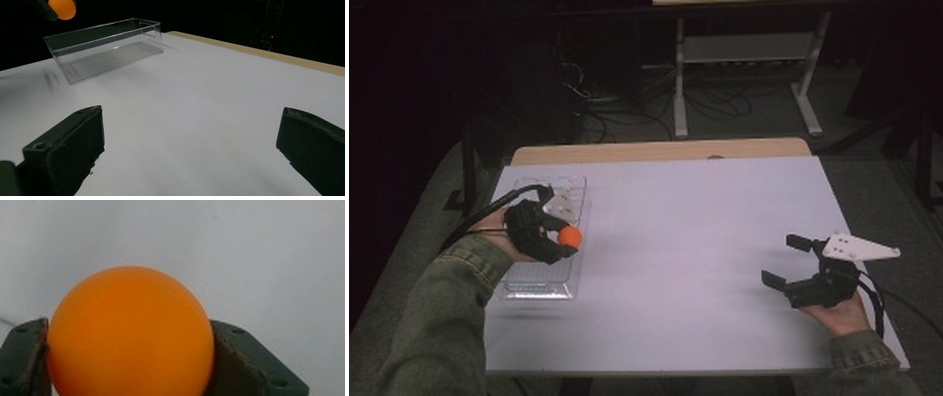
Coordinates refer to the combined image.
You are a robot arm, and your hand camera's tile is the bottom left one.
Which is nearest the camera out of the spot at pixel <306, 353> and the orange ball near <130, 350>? The nearer one is the orange ball near <130, 350>.
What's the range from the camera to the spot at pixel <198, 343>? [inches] I'd say 3.2 in.
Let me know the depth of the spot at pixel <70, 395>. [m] 0.076 m, roughly.
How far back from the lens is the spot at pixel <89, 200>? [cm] 26.6 cm or so.
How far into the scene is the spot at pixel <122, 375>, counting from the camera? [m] It's roughly 0.073 m from the lens.
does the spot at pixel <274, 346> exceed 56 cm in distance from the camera no
